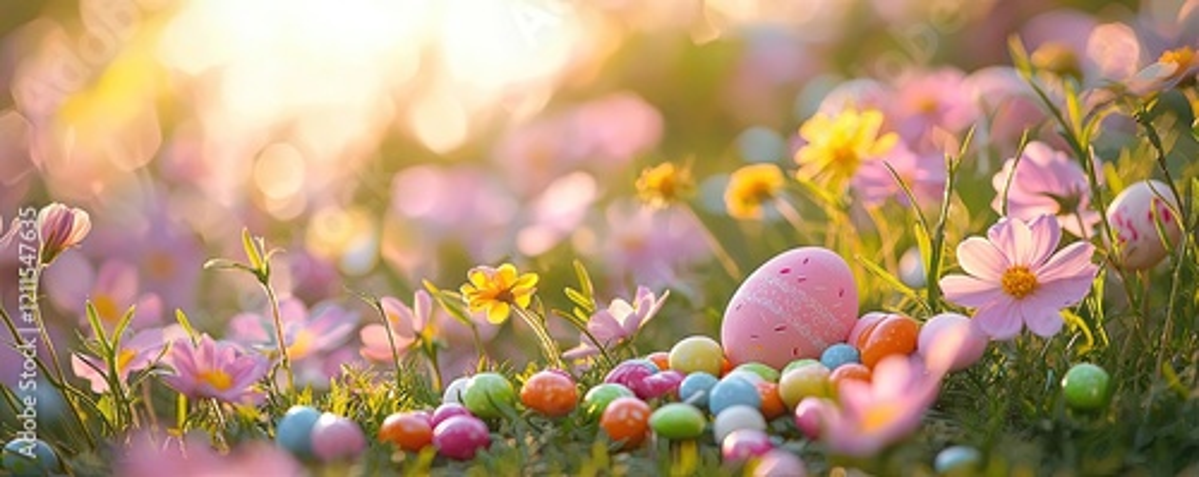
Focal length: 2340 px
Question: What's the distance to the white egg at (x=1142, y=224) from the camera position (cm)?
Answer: 93.6 cm.

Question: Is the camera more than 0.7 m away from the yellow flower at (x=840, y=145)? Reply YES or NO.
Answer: YES.

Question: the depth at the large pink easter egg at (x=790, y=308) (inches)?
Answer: 36.3 in.

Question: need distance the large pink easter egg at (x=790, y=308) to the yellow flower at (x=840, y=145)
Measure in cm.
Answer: 14.4 cm.

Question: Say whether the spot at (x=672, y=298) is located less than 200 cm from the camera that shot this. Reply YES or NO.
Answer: YES.

